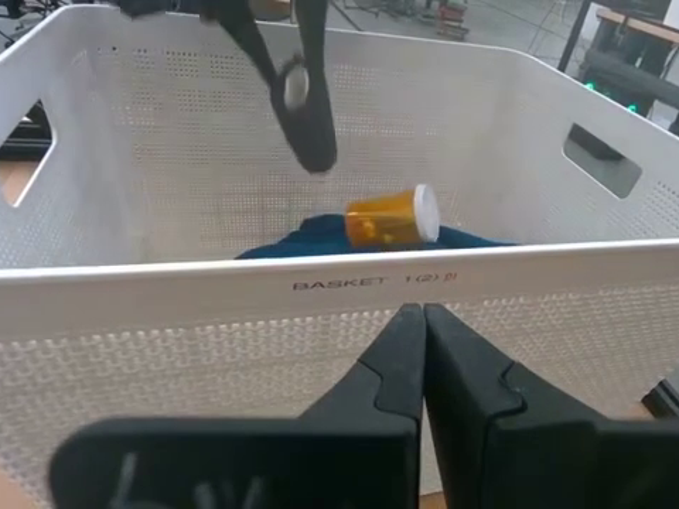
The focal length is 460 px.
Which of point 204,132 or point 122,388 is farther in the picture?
point 204,132

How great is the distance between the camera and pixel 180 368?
15.5 cm

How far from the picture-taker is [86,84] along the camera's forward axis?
0.322 m

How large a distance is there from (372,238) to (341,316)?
8.93 inches

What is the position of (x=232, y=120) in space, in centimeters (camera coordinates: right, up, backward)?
(-8.7, 11.0, -39.0)

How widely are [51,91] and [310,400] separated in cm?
21.7

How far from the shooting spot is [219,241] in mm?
445

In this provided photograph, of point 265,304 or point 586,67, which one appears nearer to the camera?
point 265,304

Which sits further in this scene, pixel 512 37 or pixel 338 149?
pixel 512 37

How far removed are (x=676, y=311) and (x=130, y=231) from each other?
393 mm

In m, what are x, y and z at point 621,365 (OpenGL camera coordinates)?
(0.148, -0.058, -0.228)

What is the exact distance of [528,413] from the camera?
5.9 cm

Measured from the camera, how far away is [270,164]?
0.417 metres

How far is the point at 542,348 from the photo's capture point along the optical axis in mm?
198

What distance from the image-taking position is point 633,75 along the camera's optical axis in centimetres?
270.8

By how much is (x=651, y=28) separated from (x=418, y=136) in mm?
3070

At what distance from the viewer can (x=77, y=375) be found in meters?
0.148

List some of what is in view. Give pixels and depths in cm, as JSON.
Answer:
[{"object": "small orange bottle", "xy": [393, 218], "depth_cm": 36.8}]
